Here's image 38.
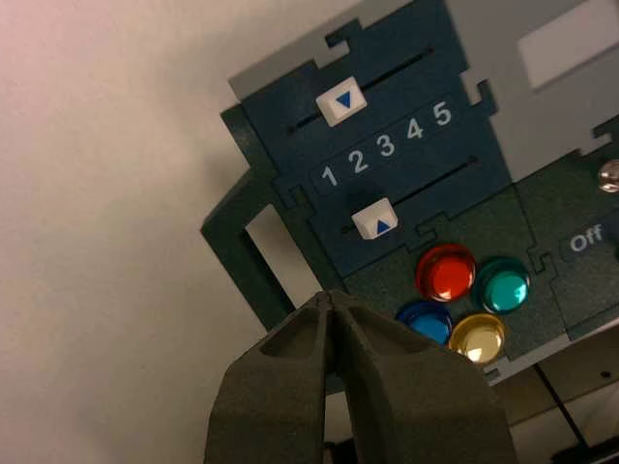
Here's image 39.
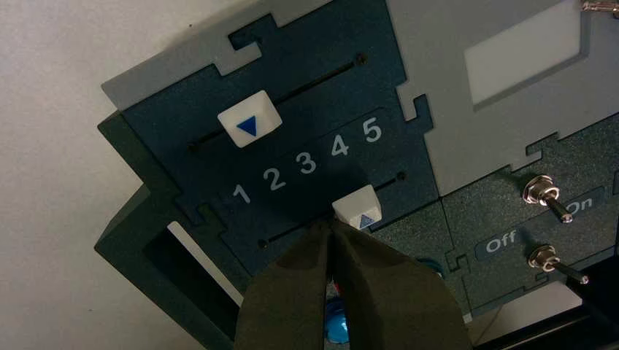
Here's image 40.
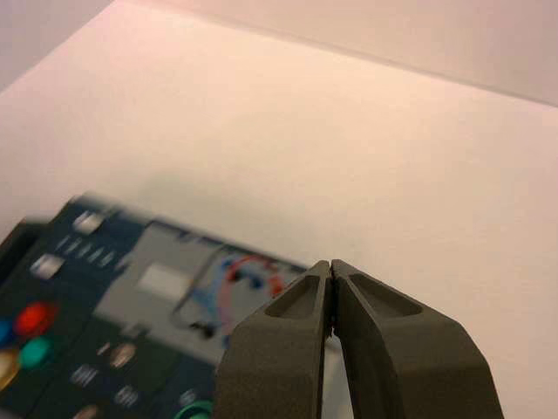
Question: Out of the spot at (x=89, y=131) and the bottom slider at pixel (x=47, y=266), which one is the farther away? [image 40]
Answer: the spot at (x=89, y=131)

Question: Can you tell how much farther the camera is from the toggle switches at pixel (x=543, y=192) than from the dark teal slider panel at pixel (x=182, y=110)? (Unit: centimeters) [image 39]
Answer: about 4.4cm

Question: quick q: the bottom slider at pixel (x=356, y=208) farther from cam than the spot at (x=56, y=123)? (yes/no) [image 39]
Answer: no

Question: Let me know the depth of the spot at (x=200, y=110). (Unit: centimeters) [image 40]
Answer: about 61.0cm

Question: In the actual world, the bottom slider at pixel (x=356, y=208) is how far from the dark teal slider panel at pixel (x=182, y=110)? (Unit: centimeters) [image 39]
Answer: about 7.8cm

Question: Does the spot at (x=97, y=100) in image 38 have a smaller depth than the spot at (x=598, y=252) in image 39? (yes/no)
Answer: no

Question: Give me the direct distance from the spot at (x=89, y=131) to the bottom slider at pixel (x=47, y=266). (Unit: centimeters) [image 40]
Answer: about 30.1cm

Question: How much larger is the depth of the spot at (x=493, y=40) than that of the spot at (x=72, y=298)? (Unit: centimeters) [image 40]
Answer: about 11.1cm

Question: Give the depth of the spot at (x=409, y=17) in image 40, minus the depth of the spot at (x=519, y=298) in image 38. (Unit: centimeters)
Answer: 30.7cm

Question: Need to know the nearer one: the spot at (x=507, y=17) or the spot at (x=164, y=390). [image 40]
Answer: the spot at (x=164, y=390)

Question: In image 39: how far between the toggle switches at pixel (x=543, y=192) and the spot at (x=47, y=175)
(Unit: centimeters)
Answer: about 28.6cm

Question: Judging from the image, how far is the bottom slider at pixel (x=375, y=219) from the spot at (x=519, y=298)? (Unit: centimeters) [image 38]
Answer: about 9.4cm

